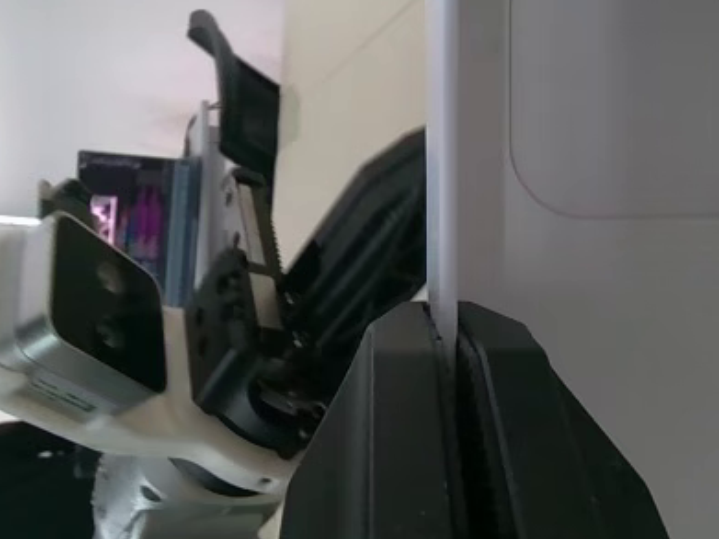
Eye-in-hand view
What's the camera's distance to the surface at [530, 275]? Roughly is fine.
Roughly 12 cm.
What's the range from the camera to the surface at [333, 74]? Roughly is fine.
Estimated at 61 cm.
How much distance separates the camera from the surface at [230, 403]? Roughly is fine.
That's 18 cm.
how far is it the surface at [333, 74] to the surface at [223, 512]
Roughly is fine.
Just about 45 cm.
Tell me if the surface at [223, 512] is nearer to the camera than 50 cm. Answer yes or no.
Yes.
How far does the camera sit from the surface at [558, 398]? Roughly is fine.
Depth: 7 cm.
